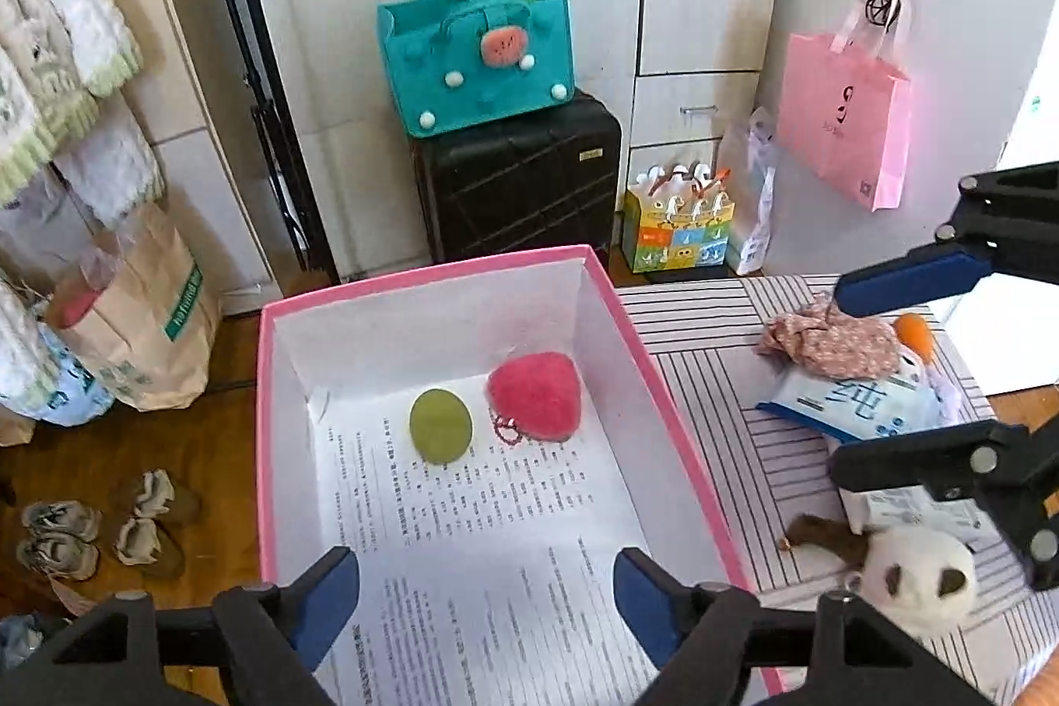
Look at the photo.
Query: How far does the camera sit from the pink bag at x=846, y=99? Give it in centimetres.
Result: Roughly 76.2 centimetres from the viewpoint.
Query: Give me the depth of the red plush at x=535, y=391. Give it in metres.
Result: Estimated at 0.376 metres.
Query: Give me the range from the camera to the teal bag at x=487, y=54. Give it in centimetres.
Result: 73.5 centimetres from the camera.
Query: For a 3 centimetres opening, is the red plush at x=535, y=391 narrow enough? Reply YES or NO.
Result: NO
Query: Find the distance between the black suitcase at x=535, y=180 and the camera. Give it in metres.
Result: Approximately 0.916 metres.
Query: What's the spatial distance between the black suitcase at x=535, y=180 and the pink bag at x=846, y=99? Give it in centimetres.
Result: ~60.5 centimetres
